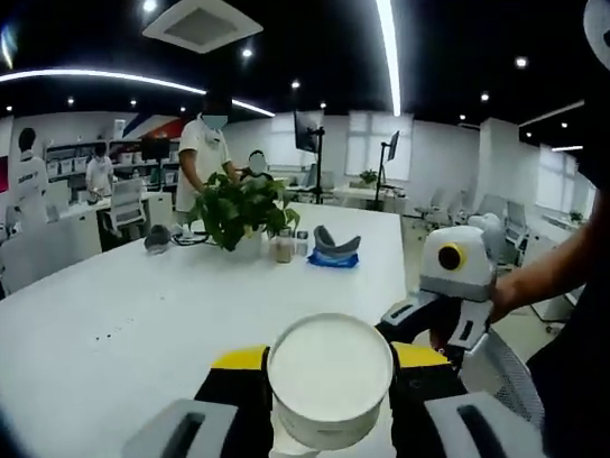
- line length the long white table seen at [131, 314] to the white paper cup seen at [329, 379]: 0.61m
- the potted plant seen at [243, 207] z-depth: 0.75m
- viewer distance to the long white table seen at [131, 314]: 0.46m
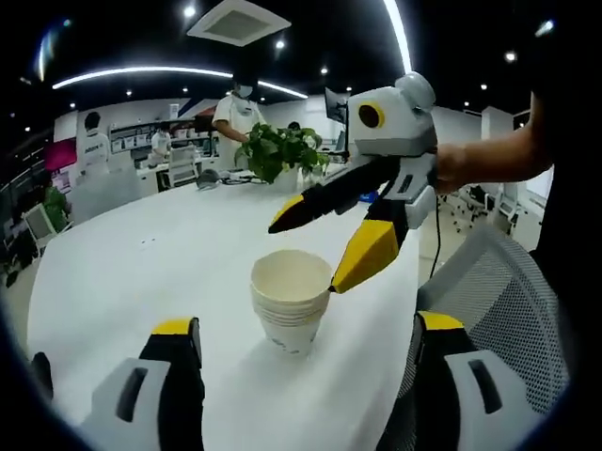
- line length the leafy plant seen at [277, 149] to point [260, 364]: 0.69m
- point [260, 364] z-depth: 0.19m
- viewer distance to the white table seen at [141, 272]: 0.30m
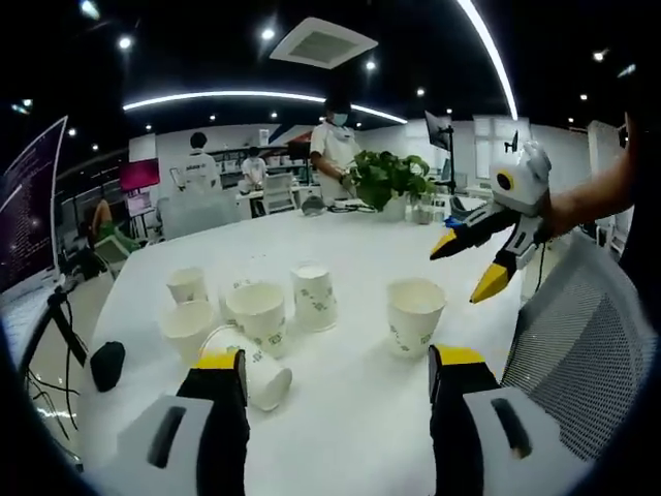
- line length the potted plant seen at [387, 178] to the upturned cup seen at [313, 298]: 0.64m
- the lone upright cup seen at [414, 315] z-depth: 0.21m
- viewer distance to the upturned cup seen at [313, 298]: 0.29m
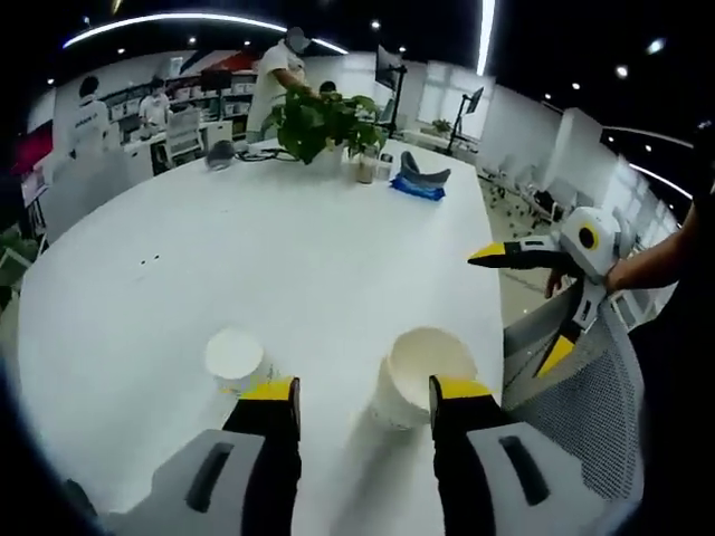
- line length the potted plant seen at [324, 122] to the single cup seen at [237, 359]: 0.62m
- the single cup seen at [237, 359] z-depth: 0.16m
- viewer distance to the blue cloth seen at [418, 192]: 0.71m
